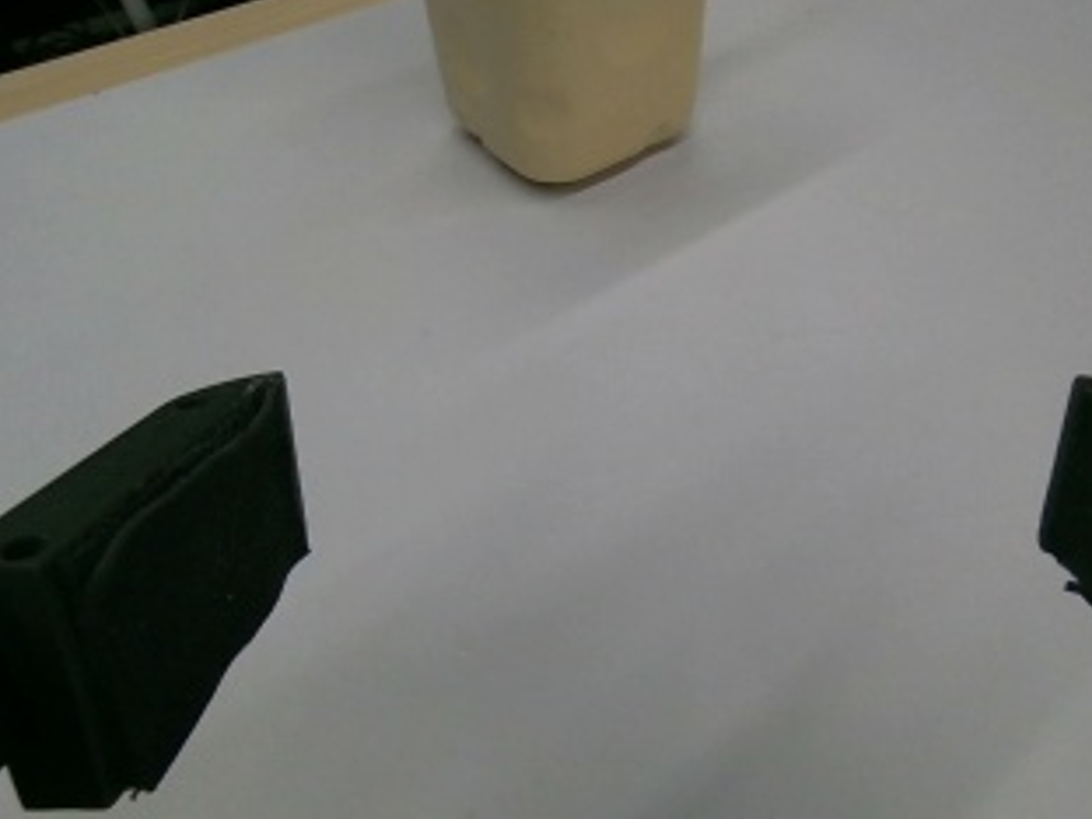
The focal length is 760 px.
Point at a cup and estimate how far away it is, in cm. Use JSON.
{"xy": [568, 71], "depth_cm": 24.7}
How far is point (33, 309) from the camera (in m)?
0.25
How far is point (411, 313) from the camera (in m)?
0.25
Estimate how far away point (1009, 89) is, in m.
0.33
